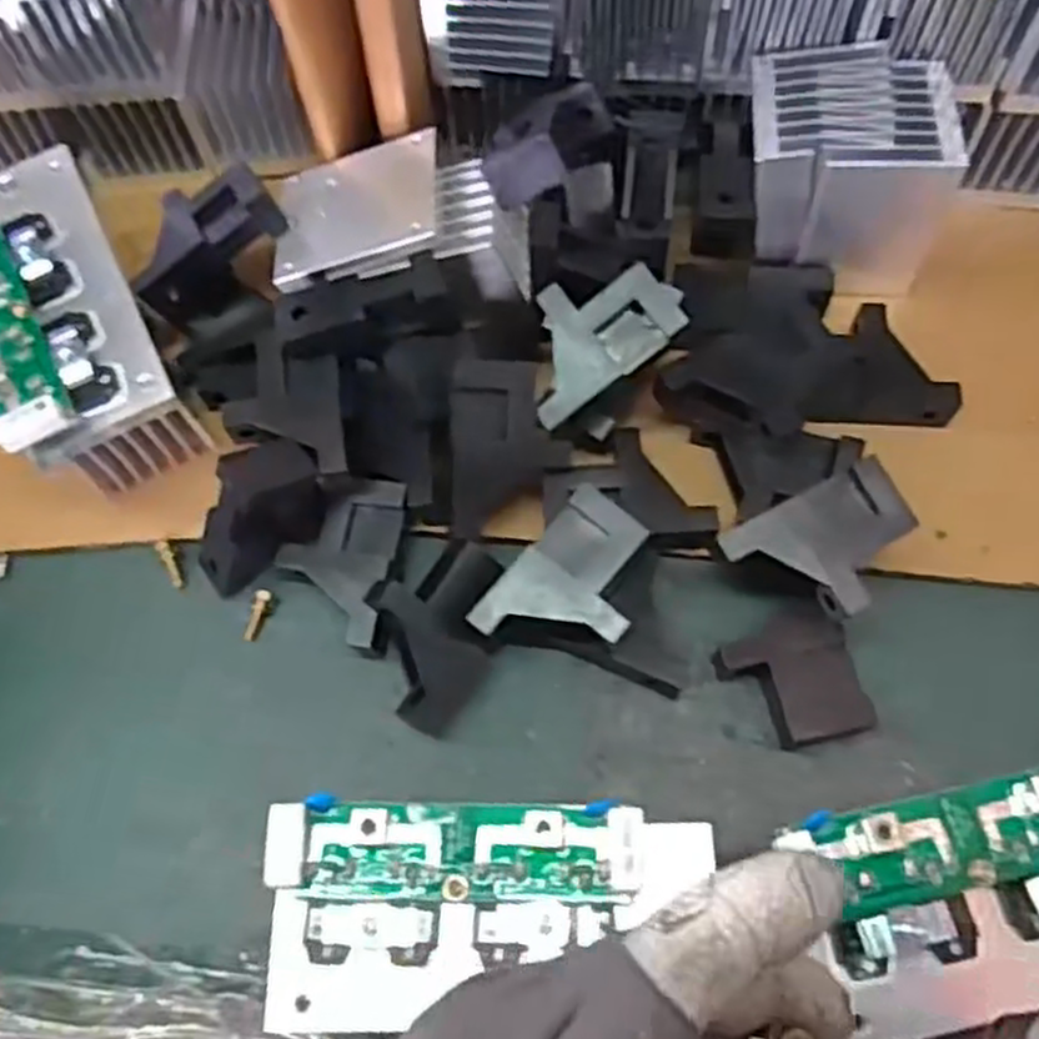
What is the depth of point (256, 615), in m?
0.365
